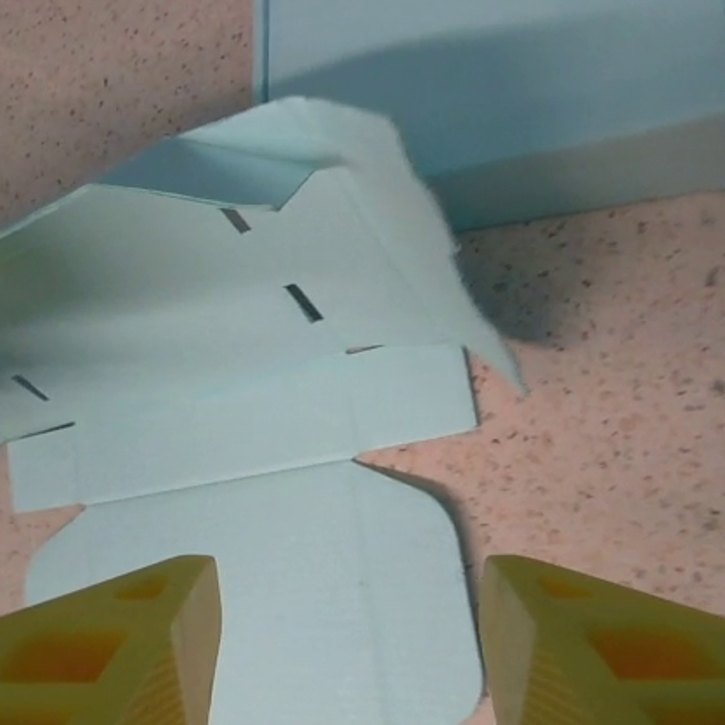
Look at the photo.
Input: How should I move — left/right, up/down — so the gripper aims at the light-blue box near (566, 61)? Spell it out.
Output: Right by six centimetres, then up by six centimetres
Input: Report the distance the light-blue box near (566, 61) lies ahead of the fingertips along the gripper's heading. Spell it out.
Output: Thirteen centimetres
